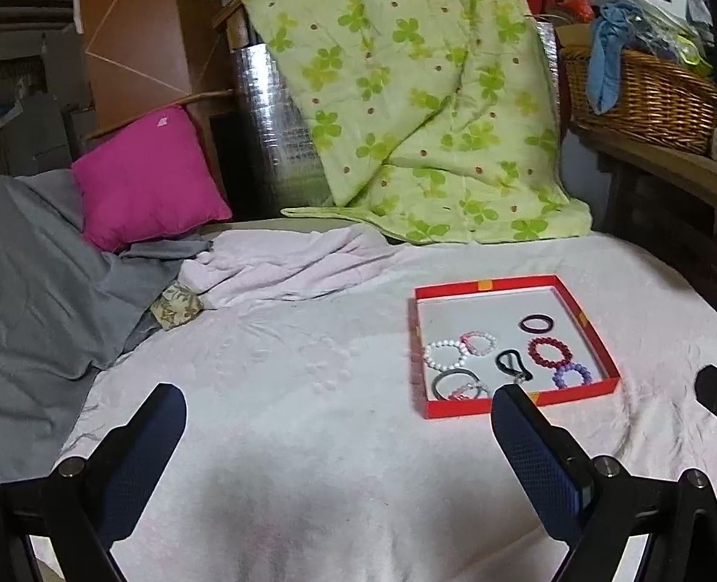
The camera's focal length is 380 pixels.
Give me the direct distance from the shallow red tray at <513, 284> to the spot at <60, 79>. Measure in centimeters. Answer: around 509.7 centimeters
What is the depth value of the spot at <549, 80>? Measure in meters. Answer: around 0.893 meters
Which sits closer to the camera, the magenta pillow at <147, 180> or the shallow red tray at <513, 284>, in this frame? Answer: the shallow red tray
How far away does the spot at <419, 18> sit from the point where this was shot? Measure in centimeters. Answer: around 85.2 centimeters
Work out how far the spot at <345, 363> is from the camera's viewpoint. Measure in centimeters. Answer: around 54.7 centimeters
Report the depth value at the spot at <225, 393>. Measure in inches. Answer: around 20.3 inches
